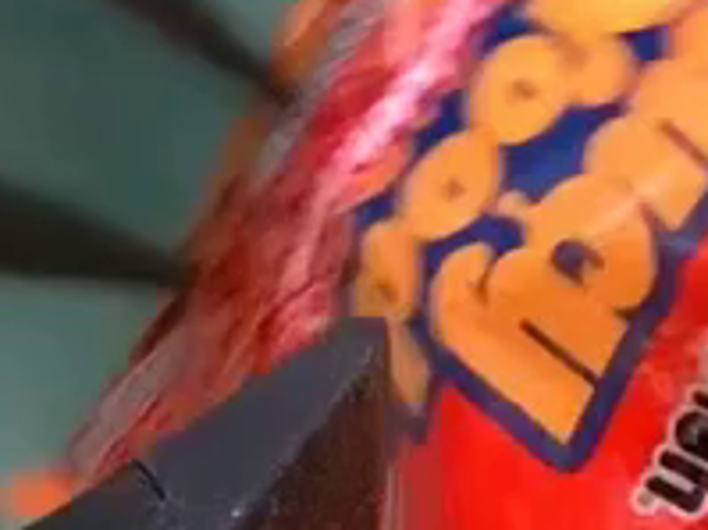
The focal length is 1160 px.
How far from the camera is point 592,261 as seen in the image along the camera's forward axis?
109 millimetres

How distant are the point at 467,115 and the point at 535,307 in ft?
0.09

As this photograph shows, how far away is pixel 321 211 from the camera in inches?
5.81

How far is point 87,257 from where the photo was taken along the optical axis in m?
0.17

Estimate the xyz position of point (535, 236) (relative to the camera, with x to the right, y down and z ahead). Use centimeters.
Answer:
(1.9, -0.3, 11.6)

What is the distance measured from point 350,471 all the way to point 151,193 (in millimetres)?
110

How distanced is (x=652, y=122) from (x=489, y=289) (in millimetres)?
24

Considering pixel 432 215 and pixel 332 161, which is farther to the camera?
pixel 332 161

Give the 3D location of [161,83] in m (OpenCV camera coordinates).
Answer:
(-0.030, -0.029, 0.191)

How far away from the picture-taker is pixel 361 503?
95mm

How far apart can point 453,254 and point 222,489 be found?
0.05 meters

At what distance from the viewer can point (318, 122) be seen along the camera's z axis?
0.16 m

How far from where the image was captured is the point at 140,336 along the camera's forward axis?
7.49 inches

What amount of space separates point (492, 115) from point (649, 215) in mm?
27

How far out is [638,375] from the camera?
0.11m

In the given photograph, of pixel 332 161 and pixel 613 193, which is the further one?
pixel 332 161

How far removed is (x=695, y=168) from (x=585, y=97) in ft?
0.06

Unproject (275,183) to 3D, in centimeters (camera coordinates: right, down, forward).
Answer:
(-1.0, -1.2, 16.5)

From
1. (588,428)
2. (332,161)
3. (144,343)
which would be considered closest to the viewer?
(588,428)

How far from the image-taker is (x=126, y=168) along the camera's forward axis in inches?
7.64

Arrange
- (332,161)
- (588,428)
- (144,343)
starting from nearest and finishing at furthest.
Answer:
(588,428) → (332,161) → (144,343)

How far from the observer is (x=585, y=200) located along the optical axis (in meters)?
0.11
